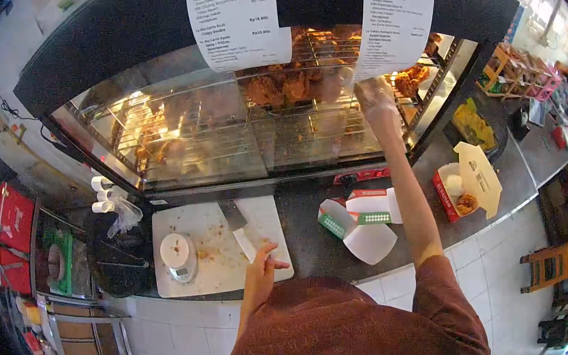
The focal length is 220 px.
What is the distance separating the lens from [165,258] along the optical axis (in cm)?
55.7

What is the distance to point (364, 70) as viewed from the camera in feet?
0.725

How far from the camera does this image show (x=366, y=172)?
0.592 meters

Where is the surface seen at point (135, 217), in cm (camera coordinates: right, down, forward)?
(-47.6, 13.5, 58.3)

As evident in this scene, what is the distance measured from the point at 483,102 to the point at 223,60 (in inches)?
42.67

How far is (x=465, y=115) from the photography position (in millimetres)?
677

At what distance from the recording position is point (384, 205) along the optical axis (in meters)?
0.569

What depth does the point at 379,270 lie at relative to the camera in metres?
0.534

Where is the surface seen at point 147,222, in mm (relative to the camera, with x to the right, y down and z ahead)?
(-444, 152, 605)

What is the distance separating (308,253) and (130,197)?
0.578 meters

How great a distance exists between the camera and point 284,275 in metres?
0.550

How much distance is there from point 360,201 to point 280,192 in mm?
239

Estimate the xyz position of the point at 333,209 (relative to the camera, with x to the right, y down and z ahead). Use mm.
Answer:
(141, 92, 618)

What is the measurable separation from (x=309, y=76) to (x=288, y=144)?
0.228 metres

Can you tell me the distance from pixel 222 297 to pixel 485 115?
1229mm

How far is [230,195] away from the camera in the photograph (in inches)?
26.68

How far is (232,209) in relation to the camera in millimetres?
657
